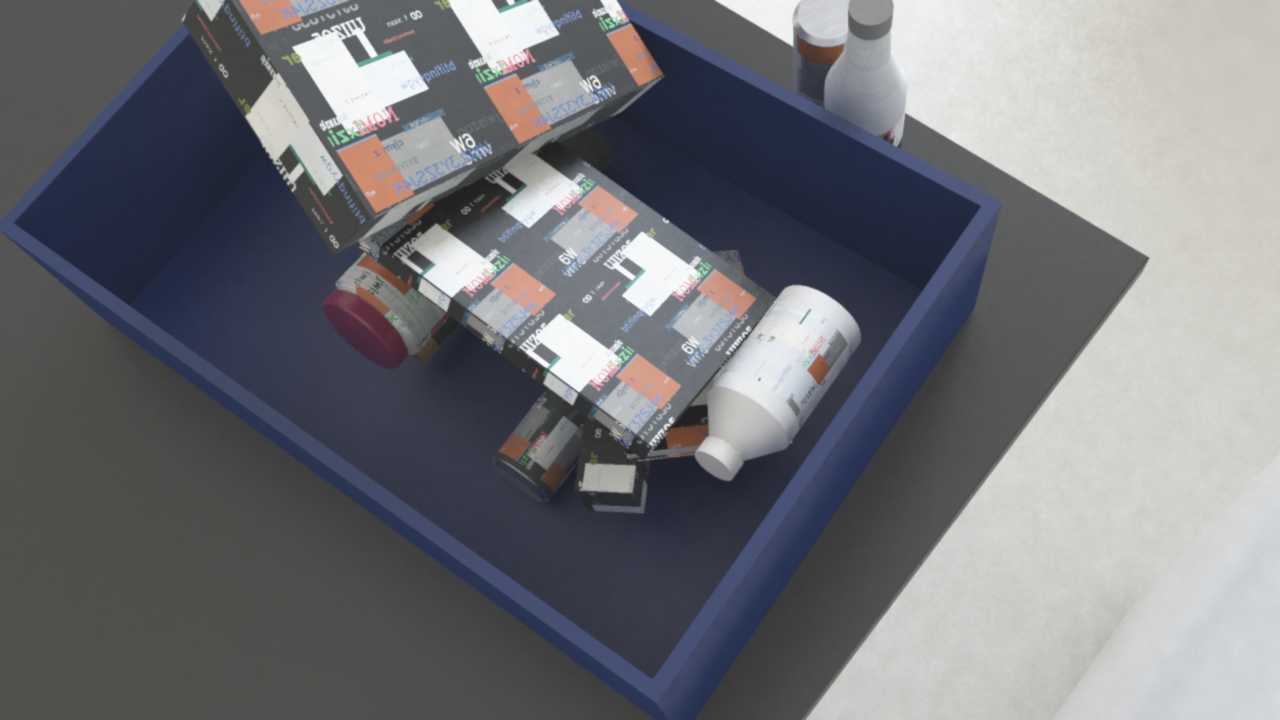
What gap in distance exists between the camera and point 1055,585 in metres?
1.71

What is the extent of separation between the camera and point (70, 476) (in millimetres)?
1099

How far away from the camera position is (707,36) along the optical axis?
1190 mm

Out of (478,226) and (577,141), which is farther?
(577,141)

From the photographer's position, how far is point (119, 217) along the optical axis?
1.08 m

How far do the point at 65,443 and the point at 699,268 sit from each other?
555 mm

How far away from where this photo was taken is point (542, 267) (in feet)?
2.95

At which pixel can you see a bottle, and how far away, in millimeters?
(776,379), 891 millimeters

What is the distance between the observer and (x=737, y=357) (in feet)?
3.00

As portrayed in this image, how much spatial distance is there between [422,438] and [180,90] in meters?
0.33

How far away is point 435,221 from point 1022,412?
463 millimetres

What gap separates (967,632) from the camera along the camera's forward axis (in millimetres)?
1702

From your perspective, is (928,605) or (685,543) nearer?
(685,543)

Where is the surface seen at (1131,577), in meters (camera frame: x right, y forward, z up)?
(0.618, 1.704, -0.273)

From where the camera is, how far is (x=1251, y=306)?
5.977 ft

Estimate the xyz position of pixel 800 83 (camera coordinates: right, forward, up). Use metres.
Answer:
(0.128, 1.082, 0.221)

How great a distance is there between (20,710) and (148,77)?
490mm

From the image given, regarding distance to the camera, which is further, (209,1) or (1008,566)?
(1008,566)
